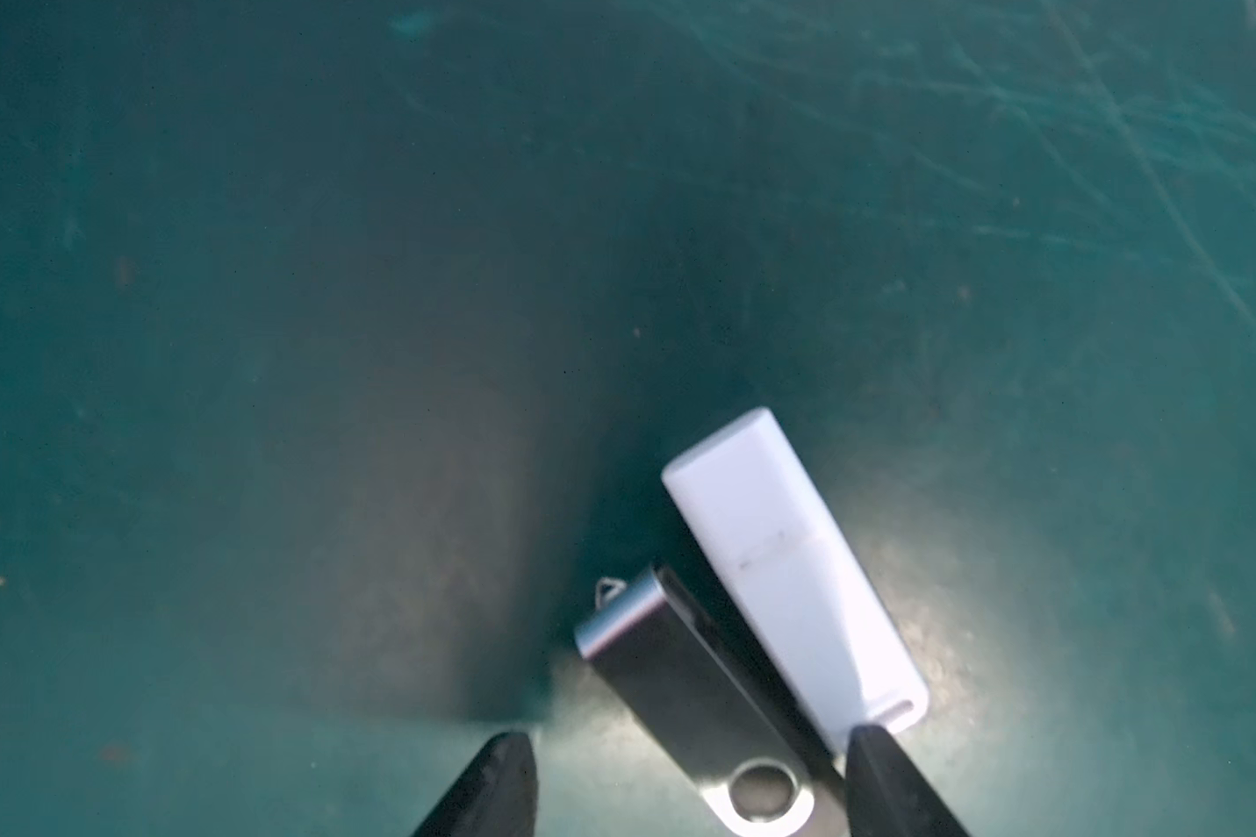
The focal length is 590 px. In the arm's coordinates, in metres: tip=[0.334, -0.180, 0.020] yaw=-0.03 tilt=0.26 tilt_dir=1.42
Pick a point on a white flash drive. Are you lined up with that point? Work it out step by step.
White flash drive: at (742, 489)
Going straight down, the gripper lands at: (697, 714)
Gap right in the image ≈ 0.008 m
Gap up in the image ≈ 0.035 m
Image right, in the arm's axes = (cos(yaw), sin(yaw)) = (cos(-0.03), sin(-0.03)) = (1.000, -0.030)
Image up, in the arm's axes = (-sin(yaw), cos(yaw)) = (0.030, 1.000)
Move = gap right × image right + gap up × image up = 0.008 × (1.000, -0.030) + 0.035 × (0.030, 1.000) = (0.009, 0.035) m
Target = tip + move = (0.334, -0.180) + (0.009, 0.035) = (0.343, -0.145) m
Distance to move = √(0.009² + 0.035²) = 0.036 m
Lined up (within 0.02 m)? 0.036 ≥ 0.02, so no
